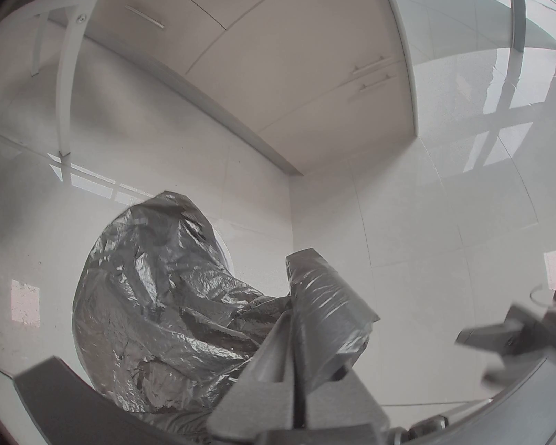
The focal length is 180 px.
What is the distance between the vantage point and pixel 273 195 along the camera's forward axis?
0.951 metres

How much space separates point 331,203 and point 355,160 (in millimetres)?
268

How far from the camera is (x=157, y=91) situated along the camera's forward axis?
50.4 cm

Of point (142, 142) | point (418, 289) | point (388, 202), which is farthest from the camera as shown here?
point (388, 202)

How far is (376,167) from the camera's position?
778 millimetres

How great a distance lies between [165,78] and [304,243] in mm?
984

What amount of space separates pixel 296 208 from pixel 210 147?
56.6 cm

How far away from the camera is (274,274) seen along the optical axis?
2.649 feet

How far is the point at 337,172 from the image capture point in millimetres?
911

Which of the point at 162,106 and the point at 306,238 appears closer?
the point at 162,106

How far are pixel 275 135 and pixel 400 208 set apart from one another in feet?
2.142

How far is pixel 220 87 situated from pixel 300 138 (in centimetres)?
40.9

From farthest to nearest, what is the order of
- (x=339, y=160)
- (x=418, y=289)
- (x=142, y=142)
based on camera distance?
(x=339, y=160)
(x=418, y=289)
(x=142, y=142)

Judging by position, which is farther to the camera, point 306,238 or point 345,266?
point 306,238

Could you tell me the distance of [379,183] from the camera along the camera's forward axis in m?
0.754

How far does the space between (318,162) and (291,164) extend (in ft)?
0.513

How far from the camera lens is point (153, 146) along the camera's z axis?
0.481 meters

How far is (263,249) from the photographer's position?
794 millimetres

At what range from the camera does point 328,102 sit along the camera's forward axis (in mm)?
594

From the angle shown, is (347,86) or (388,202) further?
(388,202)

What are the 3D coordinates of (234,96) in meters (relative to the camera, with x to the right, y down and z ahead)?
(-0.173, -0.470, 0.583)

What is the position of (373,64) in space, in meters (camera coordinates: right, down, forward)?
(0.306, -0.536, 0.422)

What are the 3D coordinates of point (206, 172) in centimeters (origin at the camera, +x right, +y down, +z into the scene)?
(-27.2, -18.6, 63.8)
